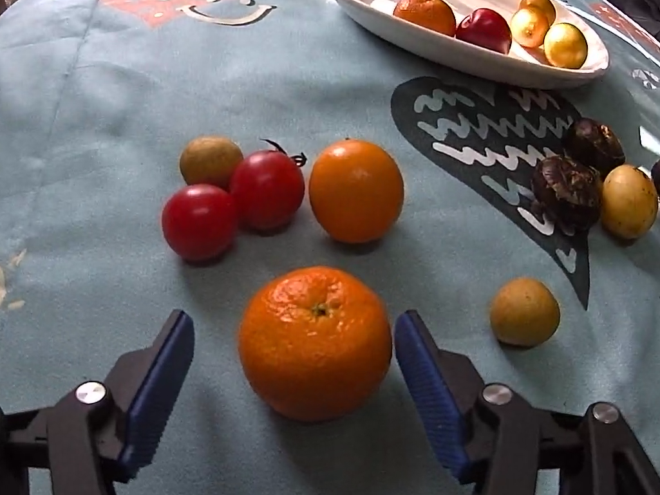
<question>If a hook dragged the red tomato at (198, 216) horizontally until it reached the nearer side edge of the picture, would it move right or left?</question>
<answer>left</answer>
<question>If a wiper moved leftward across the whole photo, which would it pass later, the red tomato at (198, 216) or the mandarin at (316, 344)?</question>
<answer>the red tomato</answer>
